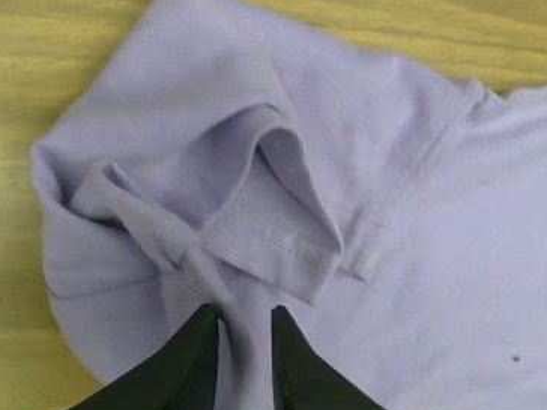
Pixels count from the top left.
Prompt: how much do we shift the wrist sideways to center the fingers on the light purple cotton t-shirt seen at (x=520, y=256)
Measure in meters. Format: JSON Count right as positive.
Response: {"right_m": 0.109}

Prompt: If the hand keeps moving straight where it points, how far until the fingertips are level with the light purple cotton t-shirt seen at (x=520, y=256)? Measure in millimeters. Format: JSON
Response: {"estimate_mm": 64}

